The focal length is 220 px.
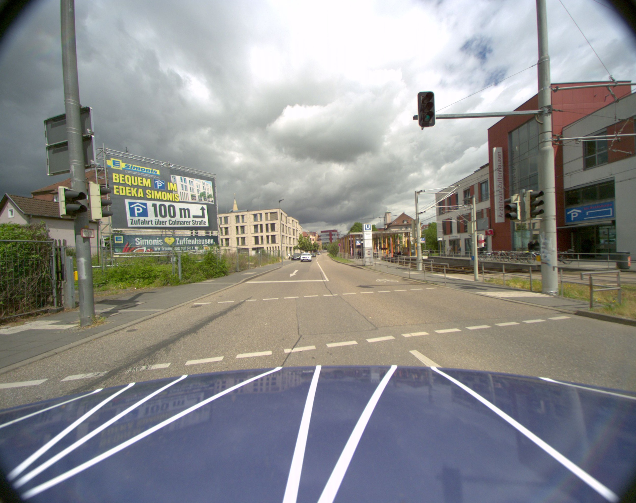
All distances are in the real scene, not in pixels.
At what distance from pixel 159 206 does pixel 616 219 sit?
33212 millimetres

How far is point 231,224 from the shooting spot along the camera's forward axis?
67.9 meters

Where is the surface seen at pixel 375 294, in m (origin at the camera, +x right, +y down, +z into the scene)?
(2.13, 1.56, 8.55)

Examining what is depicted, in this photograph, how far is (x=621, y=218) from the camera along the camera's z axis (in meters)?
17.1

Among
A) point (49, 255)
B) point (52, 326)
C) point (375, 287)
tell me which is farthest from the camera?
point (375, 287)

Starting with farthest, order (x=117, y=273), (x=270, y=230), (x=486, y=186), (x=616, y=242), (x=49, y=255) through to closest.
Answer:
(x=270, y=230) > (x=486, y=186) > (x=616, y=242) > (x=117, y=273) > (x=49, y=255)

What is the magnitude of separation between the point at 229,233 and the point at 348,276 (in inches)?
2419

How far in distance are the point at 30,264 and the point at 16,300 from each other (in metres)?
0.90

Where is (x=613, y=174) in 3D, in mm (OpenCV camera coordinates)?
(22958, -6243, 17450)

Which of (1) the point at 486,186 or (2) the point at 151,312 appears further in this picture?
(1) the point at 486,186

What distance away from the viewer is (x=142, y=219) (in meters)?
13.3

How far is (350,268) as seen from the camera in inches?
847

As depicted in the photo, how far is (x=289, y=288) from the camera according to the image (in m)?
10.3

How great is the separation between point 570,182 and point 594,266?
960 centimetres

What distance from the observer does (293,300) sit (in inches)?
307

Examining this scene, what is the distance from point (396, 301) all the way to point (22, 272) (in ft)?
33.2

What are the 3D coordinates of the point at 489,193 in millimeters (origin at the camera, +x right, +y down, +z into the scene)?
(23210, -8298, 30512)

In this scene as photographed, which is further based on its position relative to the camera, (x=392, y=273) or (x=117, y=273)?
(x=392, y=273)

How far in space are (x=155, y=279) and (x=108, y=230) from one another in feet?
78.6

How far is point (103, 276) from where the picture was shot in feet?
38.2

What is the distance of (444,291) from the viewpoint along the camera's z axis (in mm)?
8982

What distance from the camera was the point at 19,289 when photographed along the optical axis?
5.52 m

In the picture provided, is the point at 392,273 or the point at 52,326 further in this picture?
the point at 392,273
